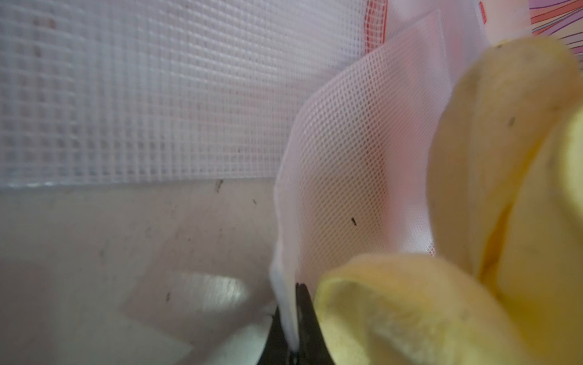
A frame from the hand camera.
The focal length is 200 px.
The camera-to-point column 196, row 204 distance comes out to 0.074m.
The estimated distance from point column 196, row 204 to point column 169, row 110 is 0.031m.
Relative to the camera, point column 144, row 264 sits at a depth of 0.067m.
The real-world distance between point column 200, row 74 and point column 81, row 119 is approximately 0.035m.
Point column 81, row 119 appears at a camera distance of 0.055m.
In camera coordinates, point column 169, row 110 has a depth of 0.066m.
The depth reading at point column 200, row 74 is 0.070m.
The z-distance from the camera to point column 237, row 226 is 0.086m.
